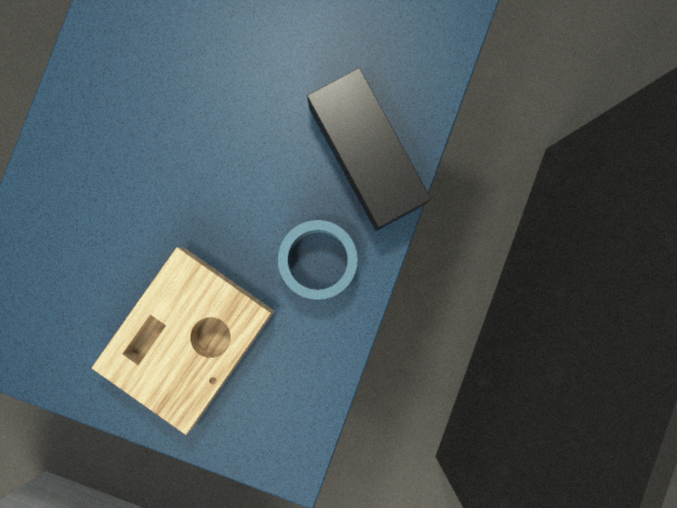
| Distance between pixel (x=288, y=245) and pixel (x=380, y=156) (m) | 0.160 |
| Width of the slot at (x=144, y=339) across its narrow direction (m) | 0.025 |
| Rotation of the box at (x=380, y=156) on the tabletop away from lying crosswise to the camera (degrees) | 62 |
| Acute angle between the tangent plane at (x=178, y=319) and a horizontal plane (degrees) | 0 |
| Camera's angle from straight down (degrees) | 2 |
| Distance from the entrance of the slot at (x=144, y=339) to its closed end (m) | 0.039 |
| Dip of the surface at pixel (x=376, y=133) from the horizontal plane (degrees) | 0 |
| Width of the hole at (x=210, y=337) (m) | 0.051 |
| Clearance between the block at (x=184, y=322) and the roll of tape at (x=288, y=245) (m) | 0.039 |
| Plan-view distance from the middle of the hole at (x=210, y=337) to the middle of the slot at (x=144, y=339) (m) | 0.083 |
